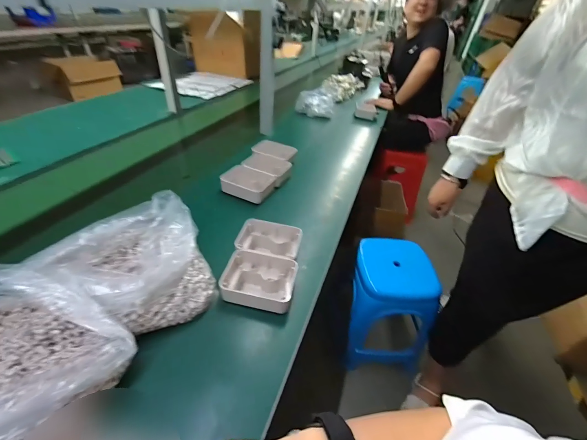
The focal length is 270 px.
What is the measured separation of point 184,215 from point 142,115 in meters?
0.87

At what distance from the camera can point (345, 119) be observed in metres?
1.48

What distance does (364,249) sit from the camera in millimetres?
1027

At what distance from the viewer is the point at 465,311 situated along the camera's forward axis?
937 millimetres

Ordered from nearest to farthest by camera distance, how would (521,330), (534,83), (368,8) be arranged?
(534,83)
(521,330)
(368,8)

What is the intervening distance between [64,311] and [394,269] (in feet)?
3.02

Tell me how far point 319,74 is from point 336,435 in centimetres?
274.5

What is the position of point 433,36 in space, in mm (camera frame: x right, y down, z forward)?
(720, -947, 1387)

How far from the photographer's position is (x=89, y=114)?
40.18 inches

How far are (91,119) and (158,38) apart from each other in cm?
40.0

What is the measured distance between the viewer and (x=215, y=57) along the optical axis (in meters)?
1.55

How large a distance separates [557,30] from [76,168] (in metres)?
1.38

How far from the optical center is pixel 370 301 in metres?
0.93

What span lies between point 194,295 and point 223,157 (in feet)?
3.48

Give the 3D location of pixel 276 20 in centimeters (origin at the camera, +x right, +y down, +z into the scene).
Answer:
(-5.4, -61.7, 83.1)

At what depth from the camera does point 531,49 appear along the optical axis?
0.59 m

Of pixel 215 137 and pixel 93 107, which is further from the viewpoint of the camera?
pixel 215 137

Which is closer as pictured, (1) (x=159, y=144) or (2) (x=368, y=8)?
(1) (x=159, y=144)

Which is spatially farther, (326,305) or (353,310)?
(326,305)

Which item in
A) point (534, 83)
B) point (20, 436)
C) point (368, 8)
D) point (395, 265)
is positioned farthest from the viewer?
point (368, 8)

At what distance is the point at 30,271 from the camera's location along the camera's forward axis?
13.82 inches

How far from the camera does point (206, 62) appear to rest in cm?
159.9

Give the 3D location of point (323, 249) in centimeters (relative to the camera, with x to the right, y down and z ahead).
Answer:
(7.1, 6.8, 62.8)
